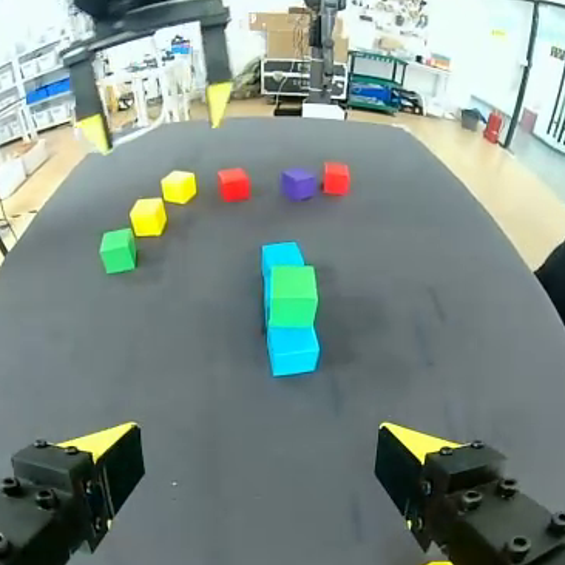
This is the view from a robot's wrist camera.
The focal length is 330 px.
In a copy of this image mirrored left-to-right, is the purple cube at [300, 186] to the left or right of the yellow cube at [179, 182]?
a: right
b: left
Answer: b
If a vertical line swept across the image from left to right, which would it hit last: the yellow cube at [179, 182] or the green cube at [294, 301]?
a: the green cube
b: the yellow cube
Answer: a
